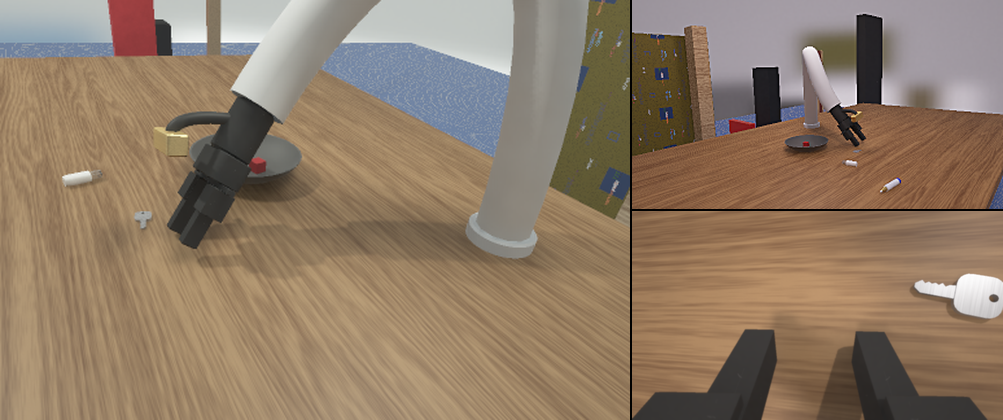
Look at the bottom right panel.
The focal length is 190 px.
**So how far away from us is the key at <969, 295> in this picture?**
94 mm.

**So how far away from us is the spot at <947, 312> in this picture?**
98 mm.

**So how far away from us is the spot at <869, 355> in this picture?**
77 mm.

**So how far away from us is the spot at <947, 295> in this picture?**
97 mm.

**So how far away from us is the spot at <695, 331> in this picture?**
128 mm.

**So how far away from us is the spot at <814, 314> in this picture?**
113 mm.

